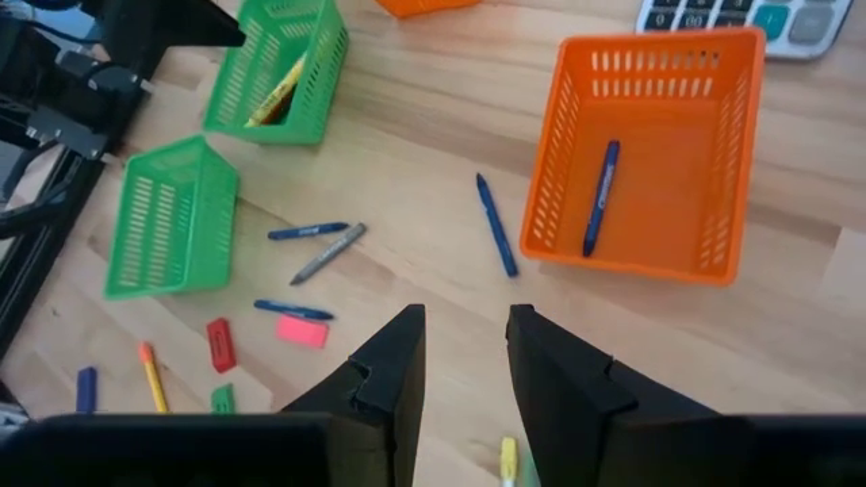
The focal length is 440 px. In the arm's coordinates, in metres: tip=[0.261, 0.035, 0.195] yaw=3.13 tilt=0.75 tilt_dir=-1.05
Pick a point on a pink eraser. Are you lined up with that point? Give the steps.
Pink eraser: at (302, 332)
Spot straight below the gripper: (580, 351)
Error right in the picture ≈ -0.228 m
Error up in the picture ≈ 0.017 m
Picture right, in the arm's axes = (cos(yaw), sin(yaw)) = (cos(3.13), sin(3.13)) = (-1.000, 0.012)
Picture up, in the arm's axes = (-sin(yaw), cos(yaw)) = (-0.012, -1.000)
Move = error right · picture right + error up · picture up = -0.228 · (-1.000, 0.012) + 0.017 · (-0.012, -1.000) = (0.228, -0.020) m
Goal = tip + move = (0.261, 0.035) + (0.228, -0.020) = (0.489, 0.015) m
Length of the move = √(0.228² + (-0.020)²) = 0.229 m
Lined up (within 0.02 m)? 0.229 ≥ 0.02, so no
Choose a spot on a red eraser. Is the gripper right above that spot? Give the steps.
Red eraser: at (223, 359)
Spot straight below the gripper: (580, 351)
Error right in the picture ≈ -0.315 m
Error up in the picture ≈ -0.006 m
Picture right, in the arm's axes = (cos(yaw), sin(yaw)) = (cos(3.13), sin(3.13)) = (-1.000, 0.012)
Picture up, in the arm's axes = (-sin(yaw), cos(yaw)) = (-0.012, -1.000)
Move = error right · picture right + error up · picture up = -0.315 · (-1.000, 0.012) + (-0.006) · (-0.012, -1.000) = (0.315, 0.002) m
Goal = tip + move = (0.261, 0.035) + (0.315, 0.002) = (0.576, 0.037) m
Length of the move = √(0.315² + 0.002²) = 0.315 m
Lined up (within 0.02 m)? 0.315 ≥ 0.02, so no
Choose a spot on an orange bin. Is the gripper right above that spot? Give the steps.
Orange bin: at (656, 92)
Spot straight below the gripper: (580, 351)
Error right in the picture ≈ 0.066 m
Error up in the picture ≈ 0.175 m
Picture right, in the arm's axes = (cos(yaw), sin(yaw)) = (cos(3.13), sin(3.13)) = (-1.000, 0.012)
Picture up, in the arm's axes = (-sin(yaw), cos(yaw)) = (-0.012, -1.000)
Move = error right · picture right + error up · picture up = 0.066 · (-1.000, 0.012) + 0.175 · (-0.012, -1.000) = (-0.068, -0.174) m
Goal = tip + move = (0.261, 0.035) + (-0.068, -0.174) = (0.193, -0.139) m
Length of the move = √((-0.068)² + (-0.174)²) = 0.187 m
Lined up (within 0.02 m)? 0.187 ≥ 0.02, so no
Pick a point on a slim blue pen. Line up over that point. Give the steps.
Slim blue pen: at (322, 229)
Spot straight below the gripper: (580, 351)
Error right in the picture ≈ -0.214 m
Error up in the picture ≈ 0.110 m
Picture right, in the arm's axes = (cos(yaw), sin(yaw)) = (cos(3.13), sin(3.13)) = (-1.000, 0.012)
Picture up, in the arm's axes = (-sin(yaw), cos(yaw)) = (-0.012, -1.000)
Move = error right · picture right + error up · picture up = -0.214 · (-1.000, 0.012) + 0.110 · (-0.012, -1.000) = (0.213, -0.113) m
Goal = tip + move = (0.261, 0.035) + (0.213, -0.113) = (0.474, -0.078) m
Length of the move = √(0.213² + (-0.113)²) = 0.241 m
Lined up to begin with (within 0.02 m)? 0.241 ≥ 0.02, so no
